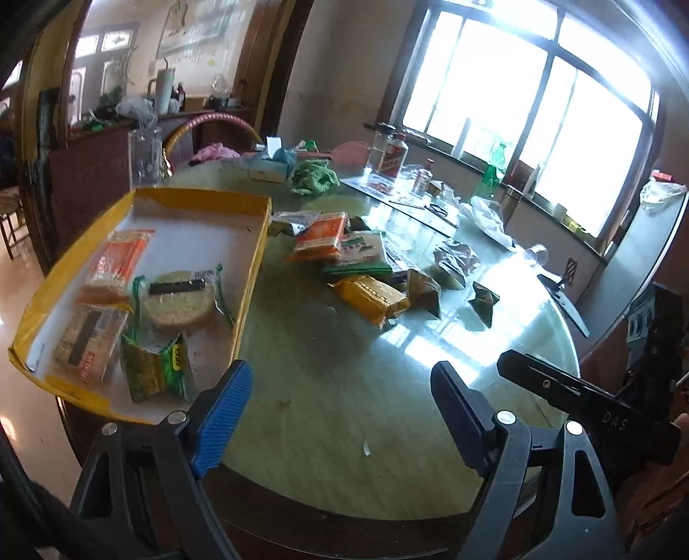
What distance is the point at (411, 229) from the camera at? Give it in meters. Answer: 0.532 meters.
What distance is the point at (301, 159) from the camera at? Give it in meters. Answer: 0.748 meters.
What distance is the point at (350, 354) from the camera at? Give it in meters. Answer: 0.286 meters.
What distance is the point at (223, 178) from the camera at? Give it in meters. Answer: 0.491 meters.
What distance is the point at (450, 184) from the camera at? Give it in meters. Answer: 1.488 meters.
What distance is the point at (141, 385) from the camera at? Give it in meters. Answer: 0.142 meters.
